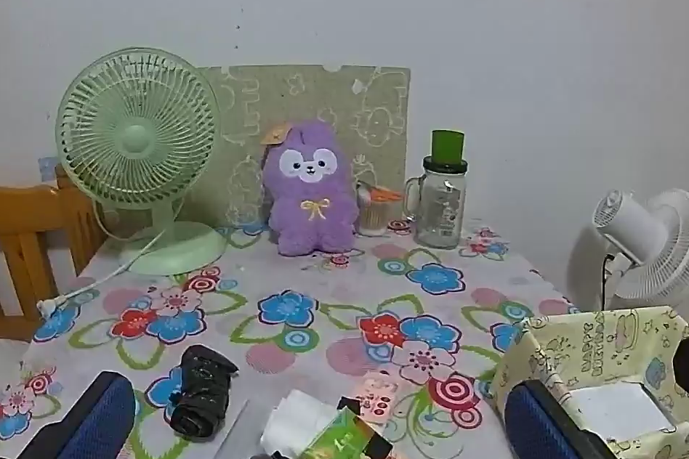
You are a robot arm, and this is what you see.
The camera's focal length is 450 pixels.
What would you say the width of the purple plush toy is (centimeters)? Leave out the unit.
13.2
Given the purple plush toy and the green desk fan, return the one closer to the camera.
green desk fan
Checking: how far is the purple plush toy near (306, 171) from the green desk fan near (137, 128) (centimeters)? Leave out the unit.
27.6
